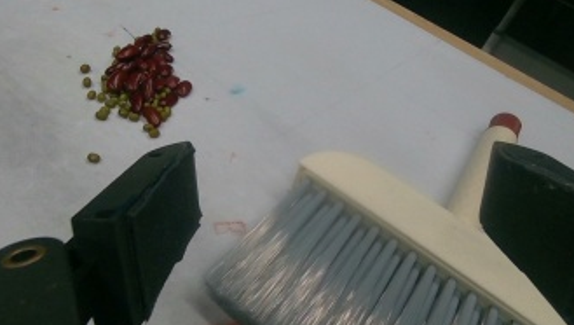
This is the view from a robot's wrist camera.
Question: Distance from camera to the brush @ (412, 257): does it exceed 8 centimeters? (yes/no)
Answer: Yes.

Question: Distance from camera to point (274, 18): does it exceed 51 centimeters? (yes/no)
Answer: No.

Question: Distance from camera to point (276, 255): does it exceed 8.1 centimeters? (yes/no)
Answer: Yes.

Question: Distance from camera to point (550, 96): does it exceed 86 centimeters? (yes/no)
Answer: No.

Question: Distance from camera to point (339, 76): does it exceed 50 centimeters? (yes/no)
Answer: No.

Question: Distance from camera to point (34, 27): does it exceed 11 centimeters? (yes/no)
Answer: Yes.

